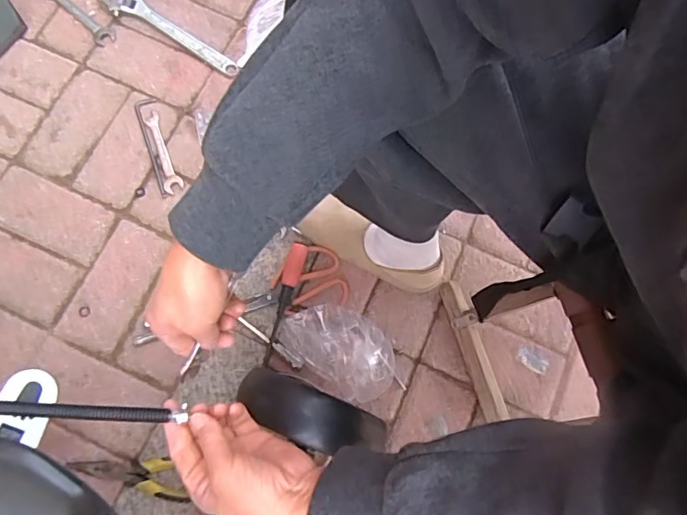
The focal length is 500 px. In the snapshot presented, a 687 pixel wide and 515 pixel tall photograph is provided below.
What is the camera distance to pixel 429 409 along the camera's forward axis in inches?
28.41

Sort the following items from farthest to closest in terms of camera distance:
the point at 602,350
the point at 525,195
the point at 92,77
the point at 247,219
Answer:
the point at 92,77
the point at 602,350
the point at 525,195
the point at 247,219

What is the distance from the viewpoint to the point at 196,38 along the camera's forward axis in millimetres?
827

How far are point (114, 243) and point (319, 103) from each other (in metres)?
0.54

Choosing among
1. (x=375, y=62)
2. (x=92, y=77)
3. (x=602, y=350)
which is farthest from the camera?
(x=92, y=77)

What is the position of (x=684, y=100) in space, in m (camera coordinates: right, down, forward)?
(0.156, -0.072, 0.243)

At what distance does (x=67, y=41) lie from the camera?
79.7 centimetres

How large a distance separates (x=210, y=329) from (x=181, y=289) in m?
0.05

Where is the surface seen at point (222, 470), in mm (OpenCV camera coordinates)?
(-85, 149, 346)

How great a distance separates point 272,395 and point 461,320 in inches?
12.30

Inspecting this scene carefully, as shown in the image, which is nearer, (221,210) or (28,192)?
(221,210)

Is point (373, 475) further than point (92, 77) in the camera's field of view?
No

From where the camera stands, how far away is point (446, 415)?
723 mm

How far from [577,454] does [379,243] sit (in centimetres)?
41.1

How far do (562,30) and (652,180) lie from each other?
0.293 feet

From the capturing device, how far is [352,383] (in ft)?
2.31

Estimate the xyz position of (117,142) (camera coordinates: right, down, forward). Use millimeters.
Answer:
(-356, -181, 769)

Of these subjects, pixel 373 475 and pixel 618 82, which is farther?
pixel 373 475

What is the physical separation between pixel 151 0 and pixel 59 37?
164 millimetres

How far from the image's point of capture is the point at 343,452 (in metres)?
0.37

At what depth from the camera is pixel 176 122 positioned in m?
0.80

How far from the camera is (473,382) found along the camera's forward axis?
735mm

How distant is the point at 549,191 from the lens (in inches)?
16.29
